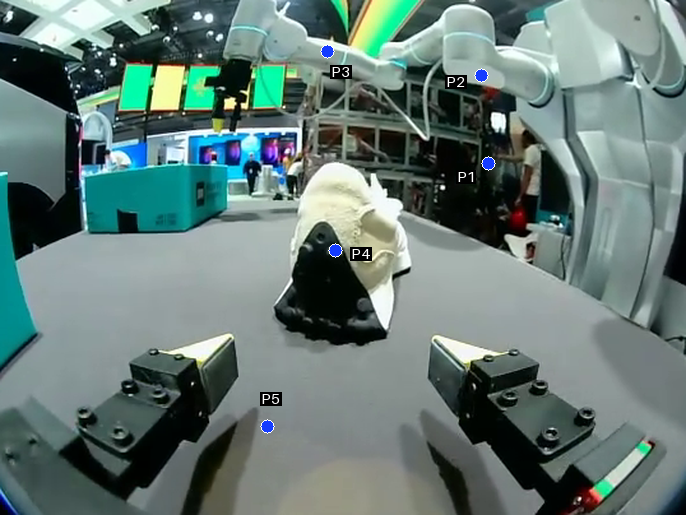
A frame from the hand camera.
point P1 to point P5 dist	3281mm
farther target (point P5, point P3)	point P3
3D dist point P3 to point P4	757mm
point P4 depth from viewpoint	165mm
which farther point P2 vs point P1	point P1
